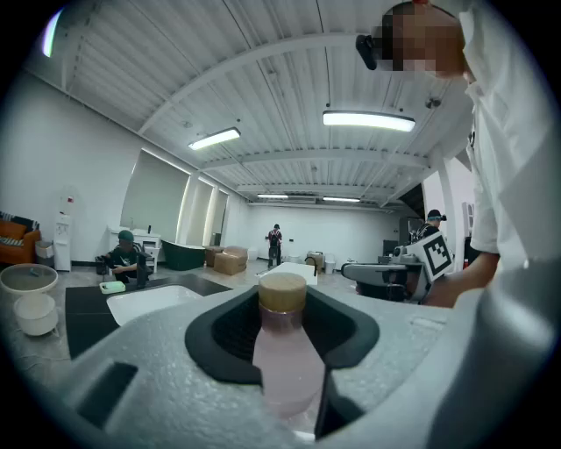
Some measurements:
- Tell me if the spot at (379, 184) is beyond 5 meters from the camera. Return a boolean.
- false
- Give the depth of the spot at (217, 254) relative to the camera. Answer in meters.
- ~3.314 meters
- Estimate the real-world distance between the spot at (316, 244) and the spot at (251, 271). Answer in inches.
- ~109.8 inches
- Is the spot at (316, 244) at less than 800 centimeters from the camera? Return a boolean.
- true
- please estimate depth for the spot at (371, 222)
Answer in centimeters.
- ~471.0 centimeters
